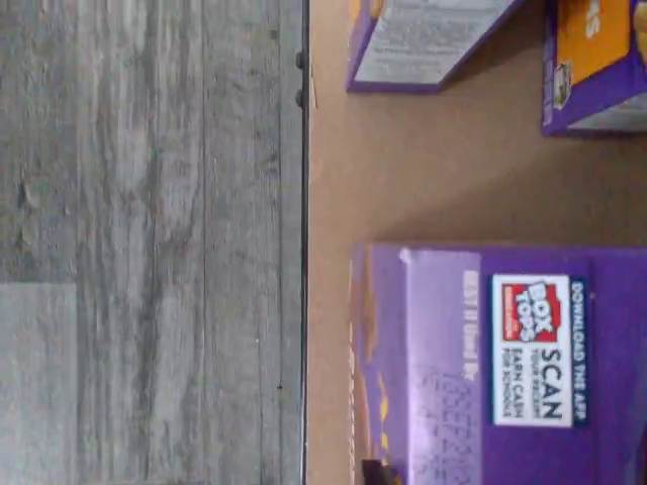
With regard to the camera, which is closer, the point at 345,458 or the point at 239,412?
the point at 345,458

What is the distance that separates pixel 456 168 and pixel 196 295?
0.17 m

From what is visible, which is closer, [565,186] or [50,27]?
[565,186]

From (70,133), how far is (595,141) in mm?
301

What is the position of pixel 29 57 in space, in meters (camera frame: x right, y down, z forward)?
(-0.182, -0.118, 0.368)

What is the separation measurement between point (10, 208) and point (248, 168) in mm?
143

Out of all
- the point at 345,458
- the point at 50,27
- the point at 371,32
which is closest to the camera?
the point at 371,32

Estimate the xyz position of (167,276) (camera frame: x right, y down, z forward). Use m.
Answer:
(-0.102, 0.014, 0.376)

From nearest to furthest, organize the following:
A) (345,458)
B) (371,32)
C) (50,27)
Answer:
(371,32) < (345,458) < (50,27)

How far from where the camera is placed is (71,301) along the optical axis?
0.37 m

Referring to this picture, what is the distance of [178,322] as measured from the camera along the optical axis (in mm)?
377

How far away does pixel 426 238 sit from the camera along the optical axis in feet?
1.05

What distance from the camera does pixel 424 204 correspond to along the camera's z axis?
12.60 inches

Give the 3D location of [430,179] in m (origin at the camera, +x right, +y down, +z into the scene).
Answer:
(0.051, -0.039, 0.320)

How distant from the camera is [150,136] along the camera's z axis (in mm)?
375

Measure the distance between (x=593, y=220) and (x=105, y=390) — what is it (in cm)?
29.8

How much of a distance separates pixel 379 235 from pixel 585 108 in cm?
11.3

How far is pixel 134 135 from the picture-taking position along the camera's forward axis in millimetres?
374

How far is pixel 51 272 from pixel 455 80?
0.26m

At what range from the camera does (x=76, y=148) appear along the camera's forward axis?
1.217 ft

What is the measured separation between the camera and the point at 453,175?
321mm

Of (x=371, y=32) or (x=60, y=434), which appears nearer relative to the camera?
(x=371, y=32)

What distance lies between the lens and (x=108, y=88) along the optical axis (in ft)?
1.22
